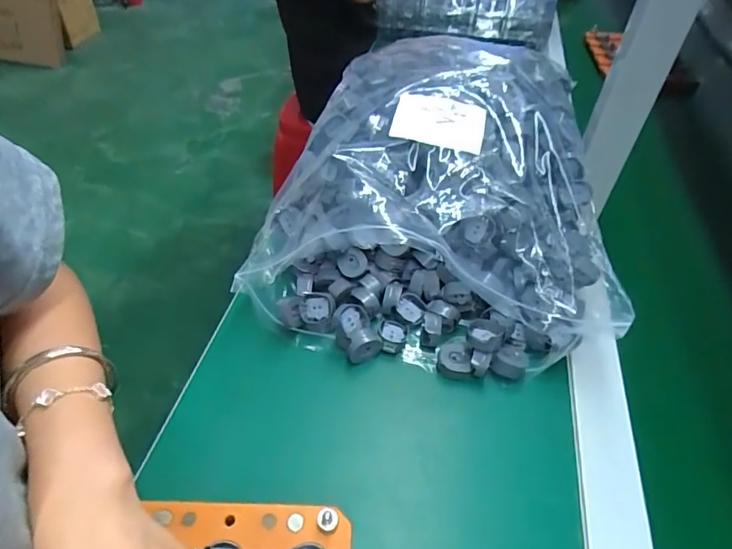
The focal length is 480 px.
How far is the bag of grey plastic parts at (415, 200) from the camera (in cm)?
46.1
